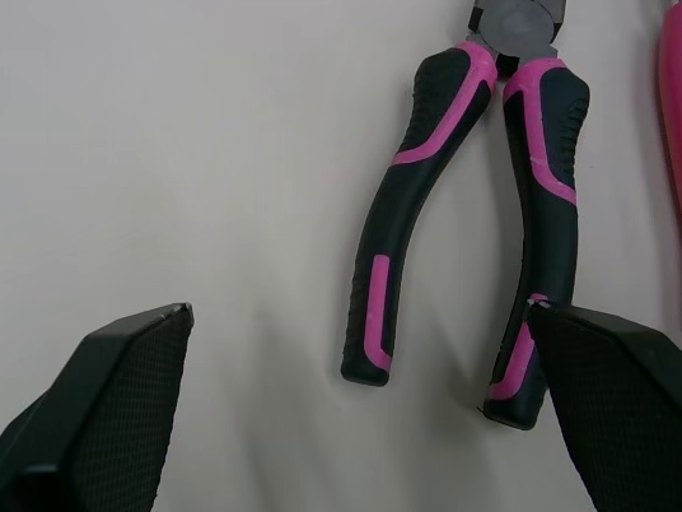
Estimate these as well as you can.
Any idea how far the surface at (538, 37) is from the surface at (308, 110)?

7.0 cm

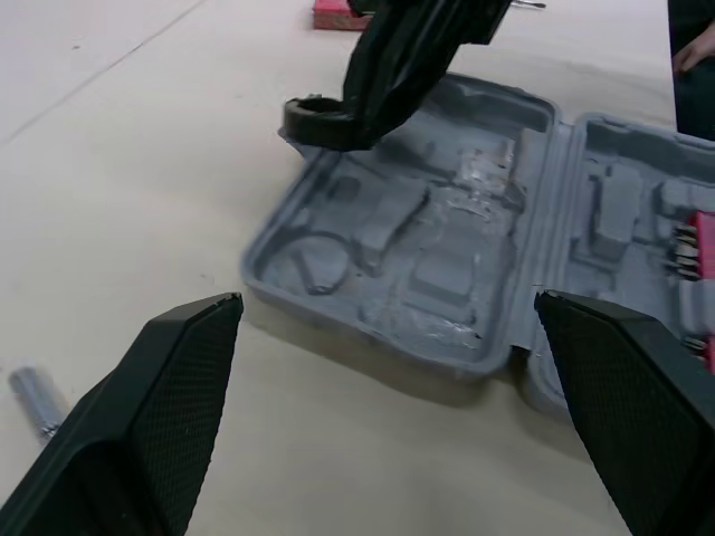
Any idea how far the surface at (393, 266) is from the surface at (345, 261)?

2.4 cm

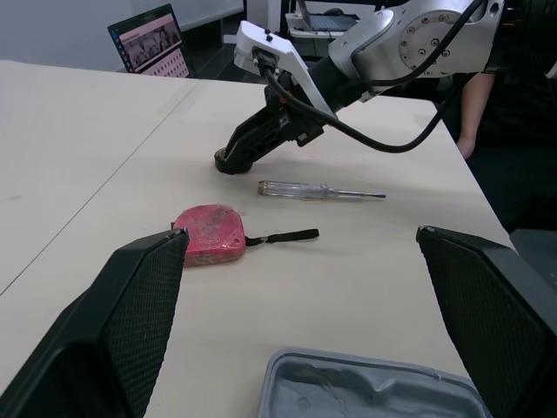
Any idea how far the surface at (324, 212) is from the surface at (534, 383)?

27.2 cm

